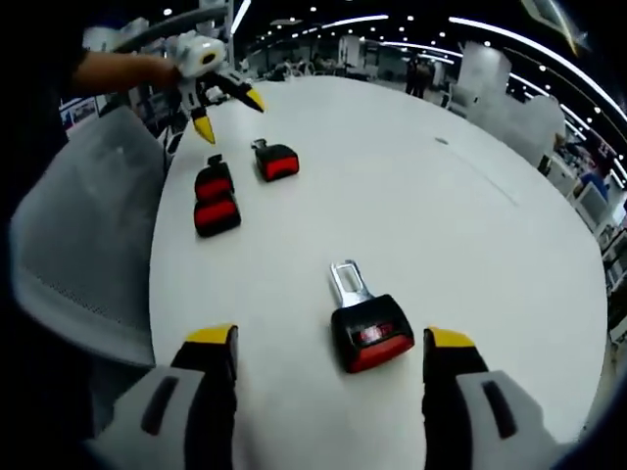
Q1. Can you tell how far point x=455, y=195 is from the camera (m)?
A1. 0.261 meters

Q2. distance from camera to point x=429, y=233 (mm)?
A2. 209 millimeters

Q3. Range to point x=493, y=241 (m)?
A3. 0.204 meters

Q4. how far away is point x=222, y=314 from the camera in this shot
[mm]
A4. 148 millimeters

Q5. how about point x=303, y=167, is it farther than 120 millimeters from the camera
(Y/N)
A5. Y

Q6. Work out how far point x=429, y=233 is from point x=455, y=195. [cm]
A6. 11.5 centimeters

